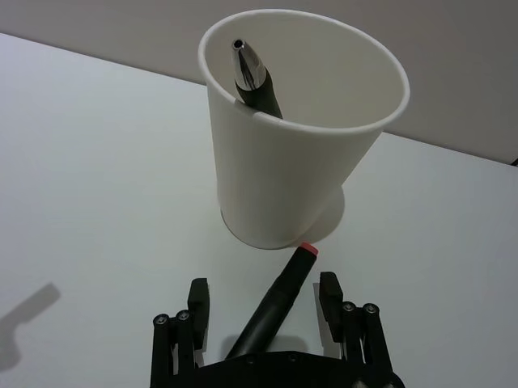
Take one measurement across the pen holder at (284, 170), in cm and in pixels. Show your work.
True span ≈ 8.4 cm
Opposite edges: (212, 137), (404, 109)
Span in the image = sqrt((404 - 212)^2 + (137 - 109)^2) = 194 px
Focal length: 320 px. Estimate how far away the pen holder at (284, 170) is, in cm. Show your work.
Distance from the camera = focal length * true span / span in the image = 320 * 8.4 / 194 = 13.9 cm
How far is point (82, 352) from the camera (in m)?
0.177
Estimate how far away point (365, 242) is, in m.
0.234
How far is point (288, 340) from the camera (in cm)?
19.4
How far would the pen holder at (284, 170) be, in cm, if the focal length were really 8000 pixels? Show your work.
Distance from the camera = focal length * true span / span in the image = 8000 * 8.4 / 194 = 346.4 cm
